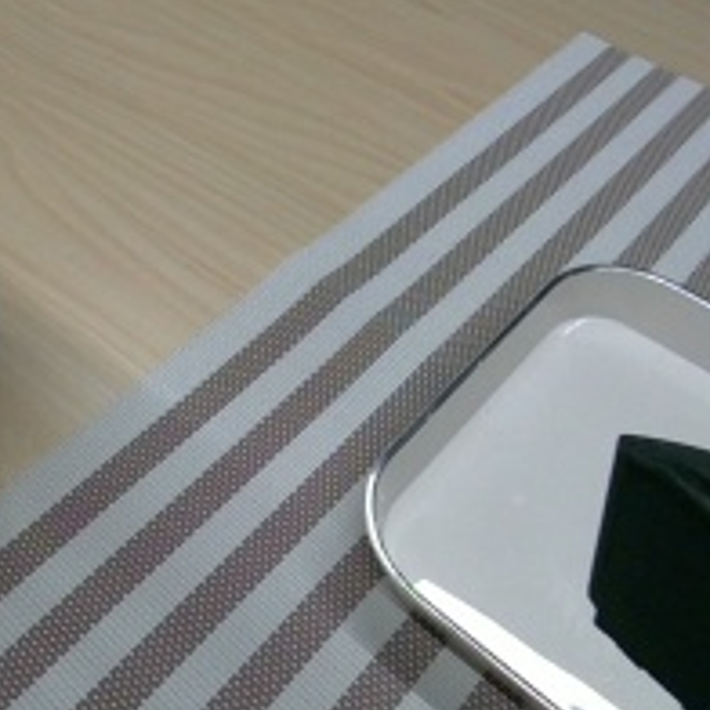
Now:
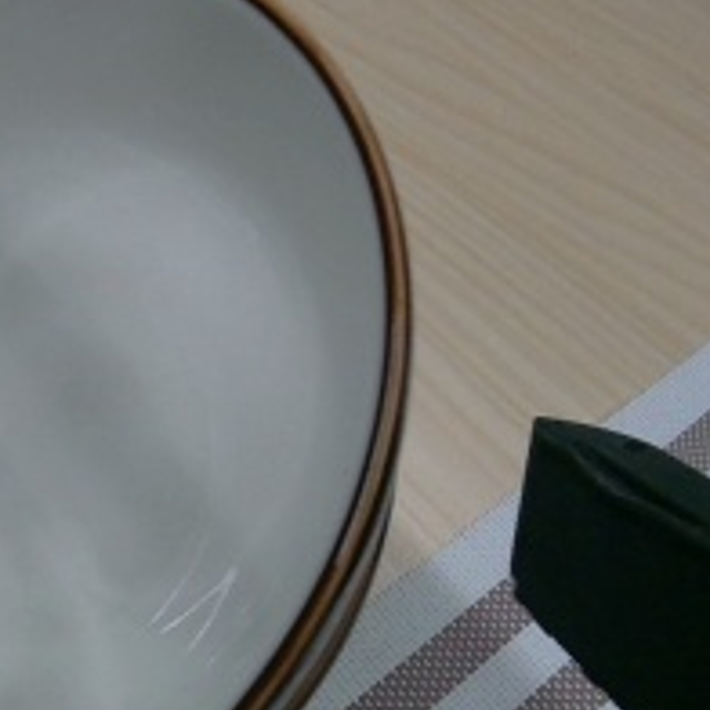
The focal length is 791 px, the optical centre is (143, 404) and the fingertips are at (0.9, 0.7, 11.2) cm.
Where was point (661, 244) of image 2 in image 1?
[326, 144]
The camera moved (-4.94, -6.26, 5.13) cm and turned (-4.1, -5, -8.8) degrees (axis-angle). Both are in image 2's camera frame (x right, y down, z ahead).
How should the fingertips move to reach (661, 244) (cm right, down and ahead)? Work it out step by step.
Same point in image 1: (326, 144)
Lens distortion: small
Corrected for the turn = (326, 144) rotated by (4.1, 5, 8.8) degrees = (451, 110)
Parallax in x = 451 - 661 = -210 px
Pixels from centre = 451 - 143 = 308 px
Depth = (focal length · move right - pixels from centre · move ahead) / parallax = (791 · (-4.94) - 308 · 5.13) / (-210) = (-3907.54 - 1580.04) / (-210) = -5487.58 / (-210) = 26.1 cm
Right of the camera ≈ 17.3 cm
Down from the camera ≈ -5.4 cm
Offset = (right, down, depth) - fingertips = (17.3, -5.4, 26.1) - (0.9, 0.7, 11.2) = (16.4, -6.1, 14.9) cm
Between the fingers? no
